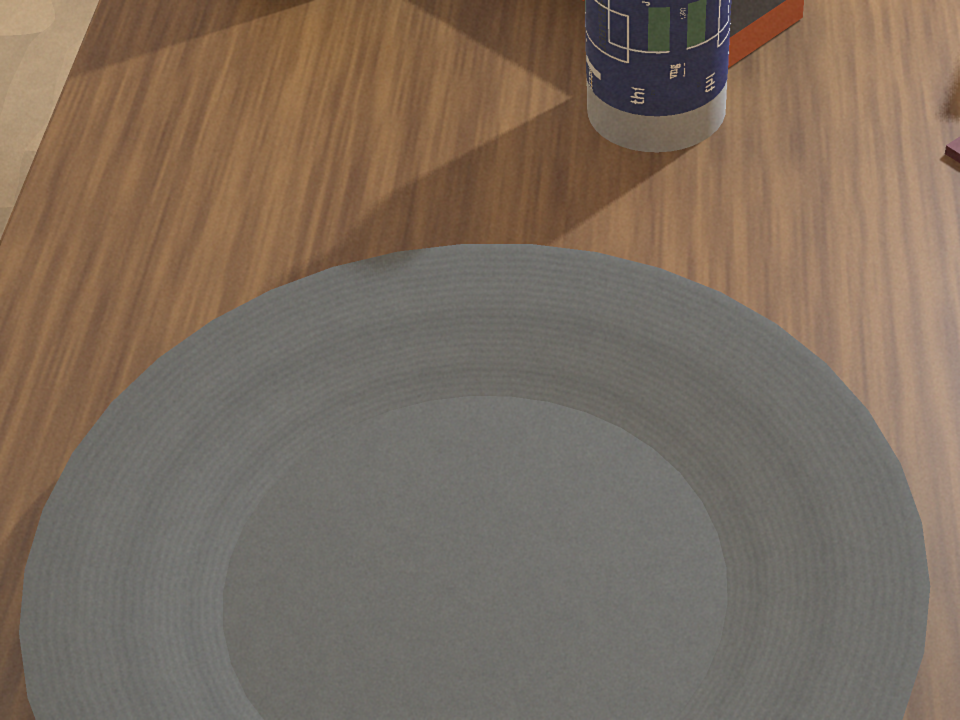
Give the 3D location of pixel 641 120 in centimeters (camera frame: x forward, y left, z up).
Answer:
(58.2, -5.2, 7.8)

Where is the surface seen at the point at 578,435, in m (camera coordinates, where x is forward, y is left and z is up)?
(0.501, -0.027, -0.021)

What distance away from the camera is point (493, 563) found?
47.2cm

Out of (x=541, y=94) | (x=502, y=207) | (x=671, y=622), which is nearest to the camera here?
(x=671, y=622)

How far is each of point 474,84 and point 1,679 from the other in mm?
268

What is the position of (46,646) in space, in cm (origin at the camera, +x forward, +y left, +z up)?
(44.5, 10.7, -7.1)

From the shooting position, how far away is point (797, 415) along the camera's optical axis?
48.7 centimetres

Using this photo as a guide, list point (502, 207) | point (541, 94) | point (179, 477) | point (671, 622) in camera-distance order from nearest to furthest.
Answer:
point (671, 622) < point (179, 477) < point (502, 207) < point (541, 94)

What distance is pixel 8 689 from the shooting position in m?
0.458

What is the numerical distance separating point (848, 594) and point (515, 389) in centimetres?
11.7

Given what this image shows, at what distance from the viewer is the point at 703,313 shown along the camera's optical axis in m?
0.514

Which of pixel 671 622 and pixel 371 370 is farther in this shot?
pixel 371 370

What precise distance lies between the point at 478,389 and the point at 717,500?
0.078 metres

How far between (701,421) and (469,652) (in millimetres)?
95

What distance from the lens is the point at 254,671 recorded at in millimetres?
453

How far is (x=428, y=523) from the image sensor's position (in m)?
0.483

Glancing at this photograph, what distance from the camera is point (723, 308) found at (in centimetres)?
51.3

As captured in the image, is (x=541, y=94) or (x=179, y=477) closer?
(x=179, y=477)

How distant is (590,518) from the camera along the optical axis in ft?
1.577

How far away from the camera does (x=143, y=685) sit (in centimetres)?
44.3

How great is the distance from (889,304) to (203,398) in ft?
0.668

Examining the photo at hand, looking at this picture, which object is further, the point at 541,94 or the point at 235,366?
the point at 541,94

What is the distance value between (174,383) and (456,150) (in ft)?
0.466
